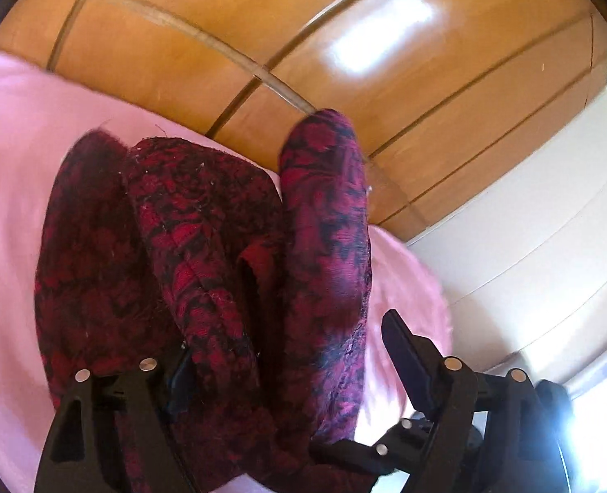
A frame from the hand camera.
<question>Along the viewing direction, how far away is the spot at pixel column 131, row 138? (in centimeters) No need to be exact. Just the number.</question>
<answer>25</answer>
<question>From this vantage point, how far off is the spot at pixel column 196, row 62? (in centimeters) No need to be exact. Just the number.</question>
<answer>32</answer>
<question>Can you tell how far the spot at pixel column 436, row 215 is from the camera? (in centimeters) No need to be exact. Just the number.</question>
<answer>110</answer>
